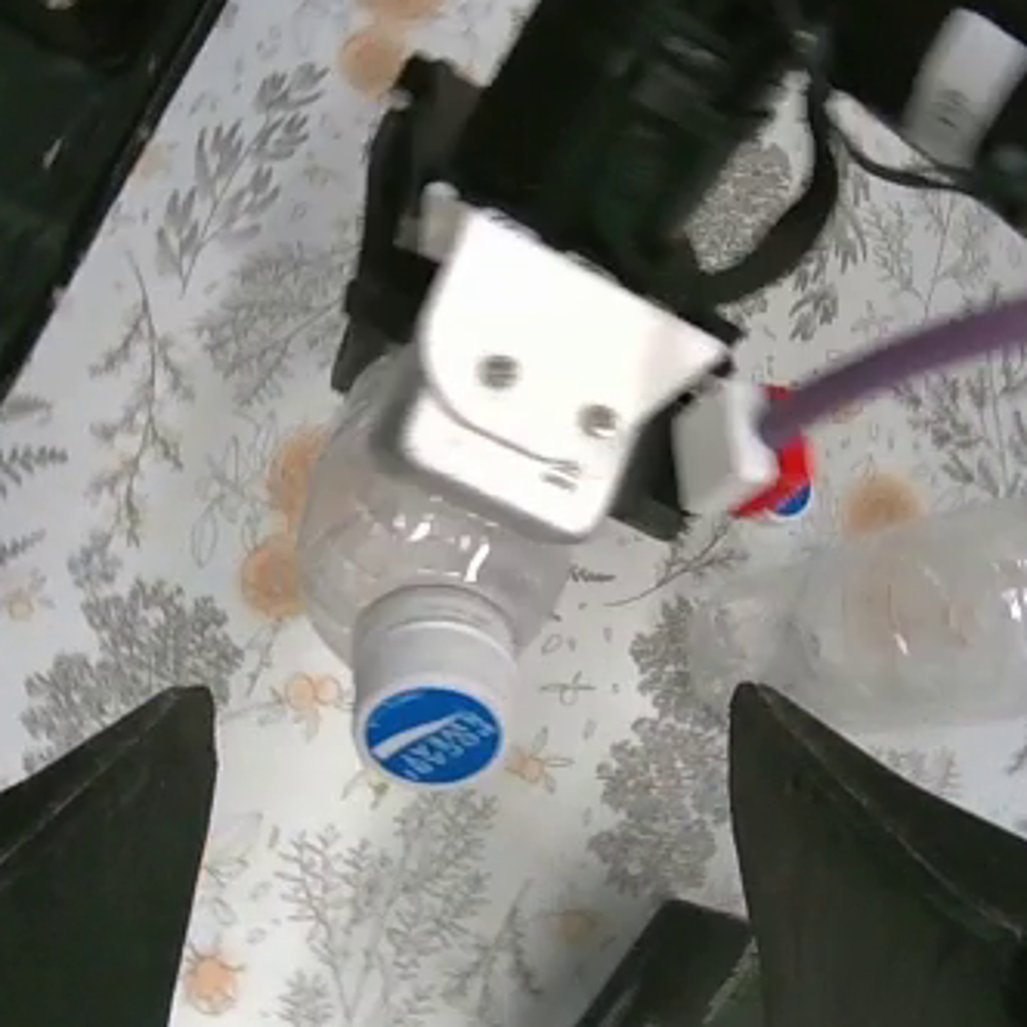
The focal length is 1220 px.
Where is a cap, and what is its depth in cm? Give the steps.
Position in the image: (434, 648)
Opposite edges: (434, 589), (434, 787)
Size in pixels = 787 − 589 = 198 px
Real size ≈ 3.6 cm
Depth = focal length × real size / size in pixels = 1220 × 3.6 / 198 = 22.2 cm
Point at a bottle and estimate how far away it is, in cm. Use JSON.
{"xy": [979, 610], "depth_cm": 32.4}
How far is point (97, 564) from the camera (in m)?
0.433
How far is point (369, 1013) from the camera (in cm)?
43.2
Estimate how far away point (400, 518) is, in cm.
23.3
